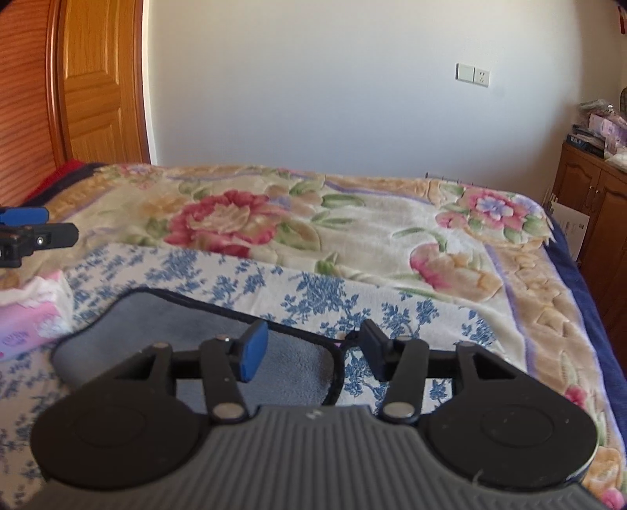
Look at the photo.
> Find the depth of point (221, 51). Report lengths in mm.
Its depth is about 1265 millimetres.
> Point (145, 304): more than 500 millimetres from the lens or not? Write 1 for yes and 0 for no.
0
> Which is farther away in this picture, point (534, 208) or point (298, 113)?
Point (298, 113).
> Compute the depth of point (107, 306) in camera coordinates. Report lengths in mm.
Depth: 325 millimetres.
> How far does the camera sit from point (257, 282)? Report lengths in mm.
Close to 386 millimetres.
> How far is point (415, 294) from where the picture was taken? Report lengths in mm.
It's 376 millimetres away.
